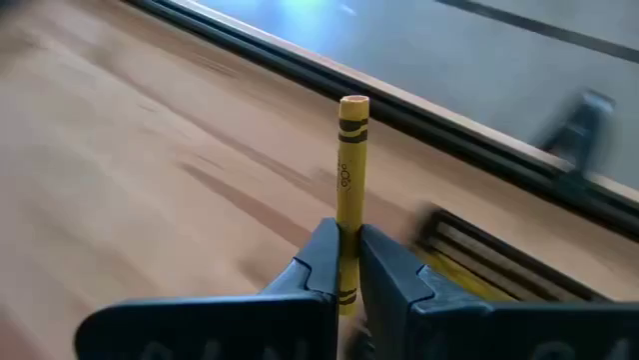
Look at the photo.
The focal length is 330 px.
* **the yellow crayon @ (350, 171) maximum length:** 2.7 inches
